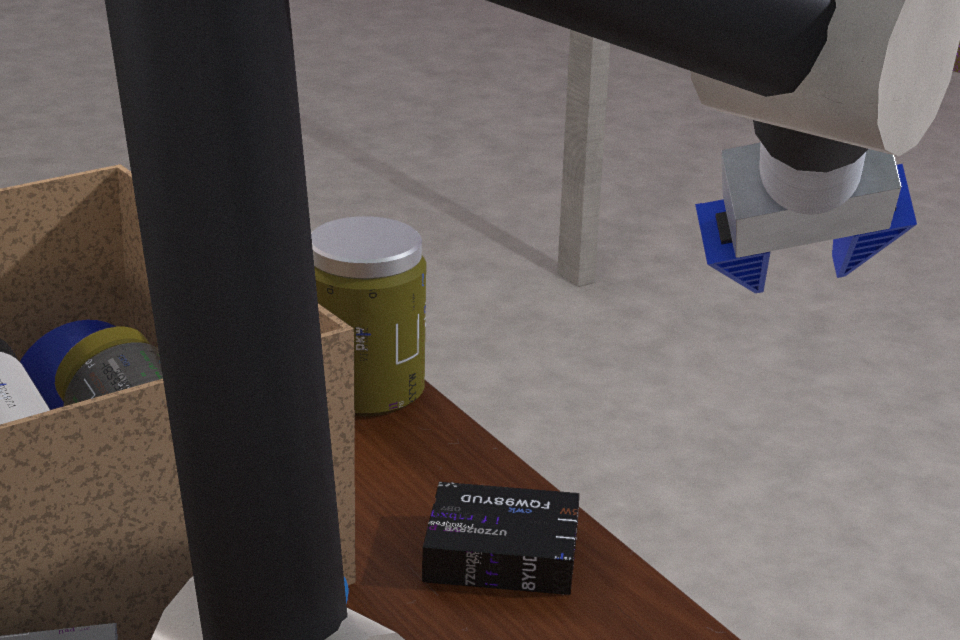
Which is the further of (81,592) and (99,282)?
(99,282)

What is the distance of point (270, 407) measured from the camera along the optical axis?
1.766ft

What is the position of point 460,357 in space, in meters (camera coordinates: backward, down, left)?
(-2.742, 0.062, 0.032)

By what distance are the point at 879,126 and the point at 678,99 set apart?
11.251ft

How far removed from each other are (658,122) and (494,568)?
291.9 cm

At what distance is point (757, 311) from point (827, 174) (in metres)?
2.260

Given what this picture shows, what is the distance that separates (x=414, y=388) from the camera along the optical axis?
3.891ft

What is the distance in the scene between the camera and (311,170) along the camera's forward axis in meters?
3.486

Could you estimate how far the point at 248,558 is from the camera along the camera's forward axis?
1.858ft

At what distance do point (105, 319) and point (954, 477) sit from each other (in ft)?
5.273

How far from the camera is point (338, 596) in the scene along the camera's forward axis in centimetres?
60.0

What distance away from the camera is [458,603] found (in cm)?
98.3

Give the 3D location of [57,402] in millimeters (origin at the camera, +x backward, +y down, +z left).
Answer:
(-1059, 52, 269)

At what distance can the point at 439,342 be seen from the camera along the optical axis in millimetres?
2789

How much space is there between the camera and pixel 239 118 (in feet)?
1.598

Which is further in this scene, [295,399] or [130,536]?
[130,536]

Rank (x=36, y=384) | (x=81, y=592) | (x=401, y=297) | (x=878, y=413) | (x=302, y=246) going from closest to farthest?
(x=302, y=246), (x=81, y=592), (x=36, y=384), (x=401, y=297), (x=878, y=413)

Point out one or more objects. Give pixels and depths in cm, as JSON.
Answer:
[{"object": "jar", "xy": [377, 304], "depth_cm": 113.6}]
